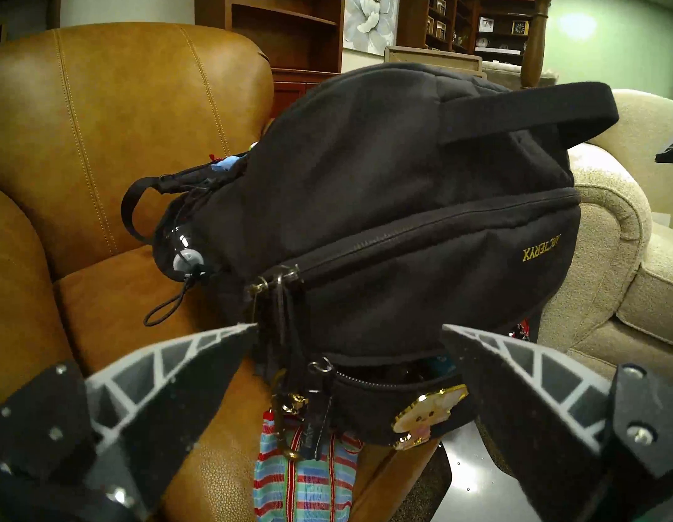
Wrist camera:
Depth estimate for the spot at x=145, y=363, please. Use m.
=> Around 0.072 m.
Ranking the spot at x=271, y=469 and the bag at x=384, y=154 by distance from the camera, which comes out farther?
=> The spot at x=271, y=469.
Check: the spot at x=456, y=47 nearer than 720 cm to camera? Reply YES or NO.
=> YES.
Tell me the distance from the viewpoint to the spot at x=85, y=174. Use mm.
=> Around 476 mm.
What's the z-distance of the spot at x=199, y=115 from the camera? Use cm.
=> Around 61.9 cm.
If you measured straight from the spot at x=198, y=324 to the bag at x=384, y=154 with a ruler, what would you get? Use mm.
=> Around 319 mm.
